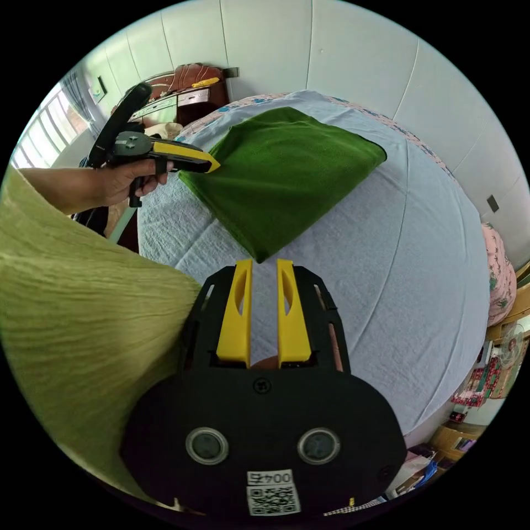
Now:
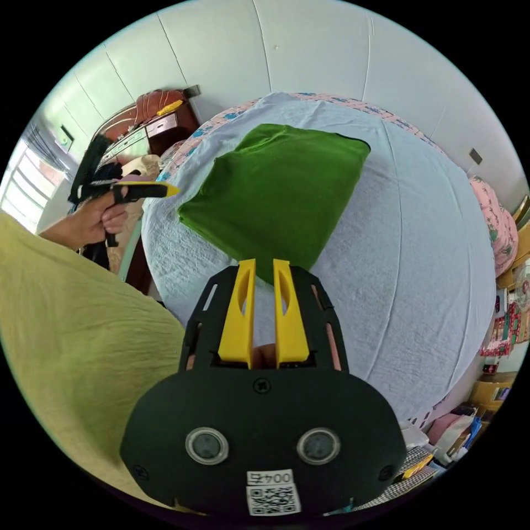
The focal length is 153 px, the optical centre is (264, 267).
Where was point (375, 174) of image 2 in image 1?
[384, 179]
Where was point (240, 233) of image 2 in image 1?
[229, 194]
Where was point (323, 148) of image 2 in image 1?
[336, 140]
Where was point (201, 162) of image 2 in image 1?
[217, 131]
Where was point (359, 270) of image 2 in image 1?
[344, 260]
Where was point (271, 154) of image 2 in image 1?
[282, 134]
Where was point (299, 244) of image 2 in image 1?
[284, 216]
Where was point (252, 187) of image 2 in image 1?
[254, 157]
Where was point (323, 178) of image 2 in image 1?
[327, 163]
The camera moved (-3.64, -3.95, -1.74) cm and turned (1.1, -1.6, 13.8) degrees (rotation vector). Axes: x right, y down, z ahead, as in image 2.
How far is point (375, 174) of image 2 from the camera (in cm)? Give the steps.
Match in image 1: (384, 179)
Lens distortion: too large to triangulate
Depth ~ 27.6 cm
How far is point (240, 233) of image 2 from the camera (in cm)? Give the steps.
Match in image 1: (229, 194)
Lens distortion: too large to triangulate
Depth ~ 24.3 cm
